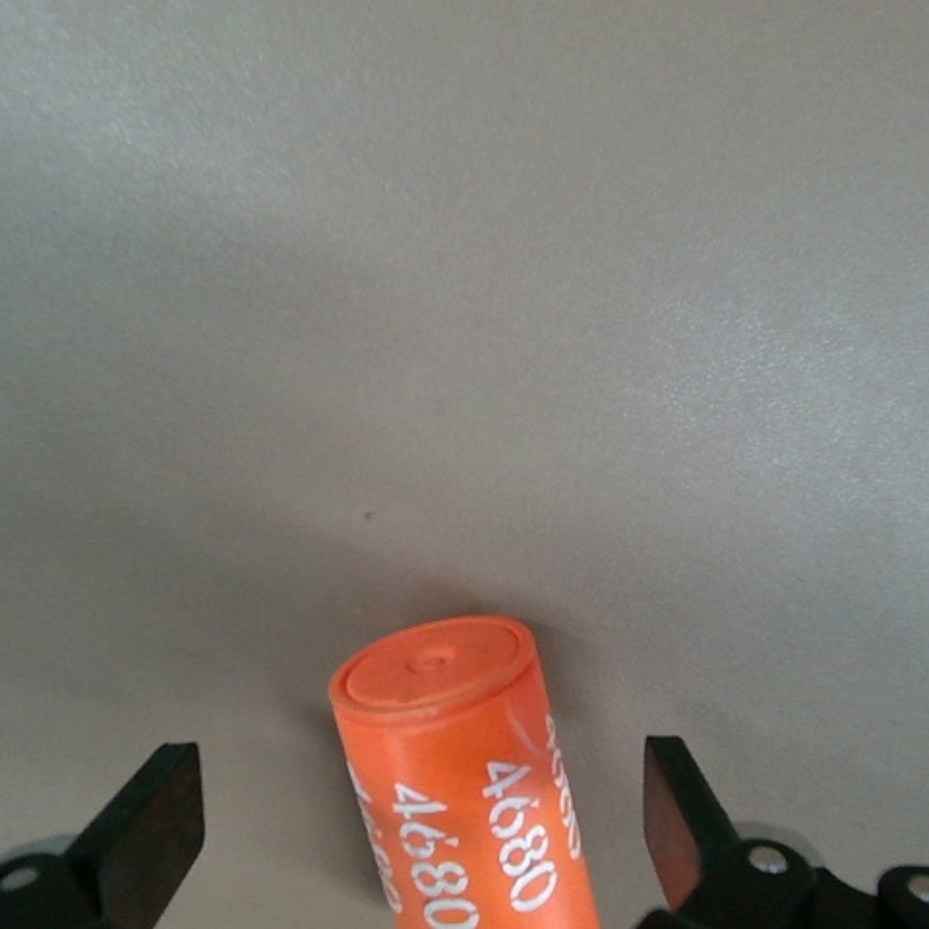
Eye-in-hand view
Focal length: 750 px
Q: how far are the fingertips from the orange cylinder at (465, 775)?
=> roughly 2.1 cm
